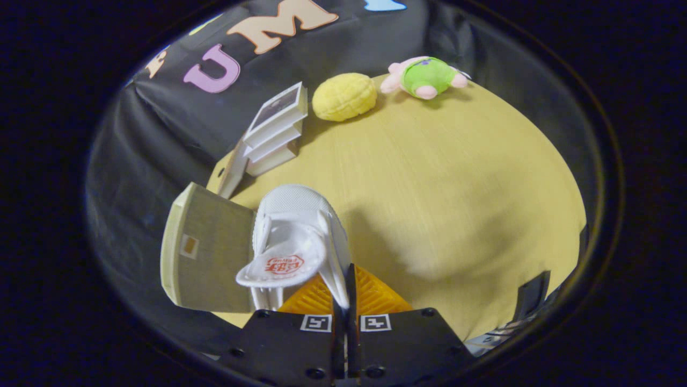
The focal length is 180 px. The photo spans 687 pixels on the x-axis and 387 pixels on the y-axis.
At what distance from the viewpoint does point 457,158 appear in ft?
0.782

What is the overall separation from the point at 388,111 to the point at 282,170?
30.4 centimetres

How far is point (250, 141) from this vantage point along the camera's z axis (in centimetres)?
35.9

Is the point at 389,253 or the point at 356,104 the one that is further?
the point at 356,104

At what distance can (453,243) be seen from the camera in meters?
0.188

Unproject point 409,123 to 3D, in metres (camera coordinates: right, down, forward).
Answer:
(0.128, -0.182, 0.316)

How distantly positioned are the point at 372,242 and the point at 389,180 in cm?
11.2

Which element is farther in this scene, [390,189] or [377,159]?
[377,159]

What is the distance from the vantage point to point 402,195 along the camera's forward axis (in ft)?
0.819

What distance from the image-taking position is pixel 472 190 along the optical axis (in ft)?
0.681

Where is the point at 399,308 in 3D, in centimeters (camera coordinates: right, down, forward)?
(3.1, 7.4, 8.3)

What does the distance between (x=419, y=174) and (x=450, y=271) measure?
0.549 ft

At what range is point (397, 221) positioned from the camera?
0.233m

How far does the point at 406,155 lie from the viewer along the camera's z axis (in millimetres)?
282

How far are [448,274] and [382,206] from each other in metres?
0.144

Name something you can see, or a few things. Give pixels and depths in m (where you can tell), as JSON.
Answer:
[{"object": "yellow wooden table", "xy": [440, 177], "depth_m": 0.238}, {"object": "white shoe", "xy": [296, 215]}, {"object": "storage box", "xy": [212, 258], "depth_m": 0.229}, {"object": "red logo", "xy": [283, 264]}]

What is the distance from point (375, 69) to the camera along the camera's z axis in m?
0.550

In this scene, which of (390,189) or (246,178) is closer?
(390,189)
